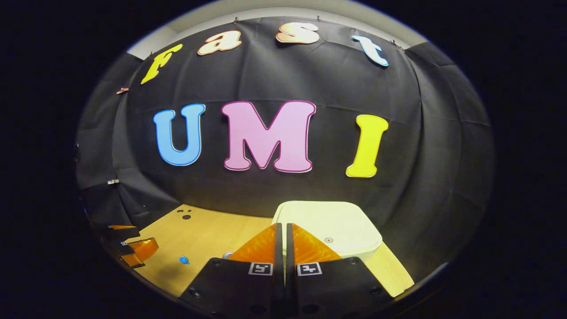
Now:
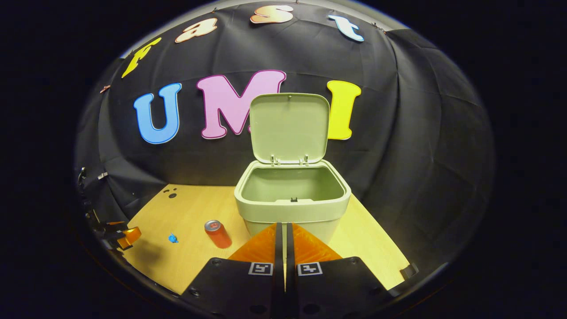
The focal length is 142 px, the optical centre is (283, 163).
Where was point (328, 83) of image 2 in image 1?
[358, 118]
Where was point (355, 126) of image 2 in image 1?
[380, 163]
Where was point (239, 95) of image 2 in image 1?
[266, 127]
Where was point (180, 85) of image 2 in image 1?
[203, 106]
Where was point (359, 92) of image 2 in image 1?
[386, 126]
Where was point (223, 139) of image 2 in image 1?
[246, 171]
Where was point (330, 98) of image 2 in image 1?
[358, 134]
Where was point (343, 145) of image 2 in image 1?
[366, 182]
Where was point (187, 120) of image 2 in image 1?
[210, 147]
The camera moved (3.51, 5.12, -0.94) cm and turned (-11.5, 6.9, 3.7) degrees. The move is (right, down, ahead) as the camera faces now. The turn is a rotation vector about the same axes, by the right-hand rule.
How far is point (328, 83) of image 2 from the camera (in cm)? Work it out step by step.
Same point in image 1: (358, 118)
Lens distortion: too large to triangulate
Depth ≈ 45.7 cm
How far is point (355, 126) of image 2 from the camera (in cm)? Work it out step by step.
Same point in image 1: (380, 163)
Lens distortion: too large to triangulate
Depth ≈ 56.7 cm
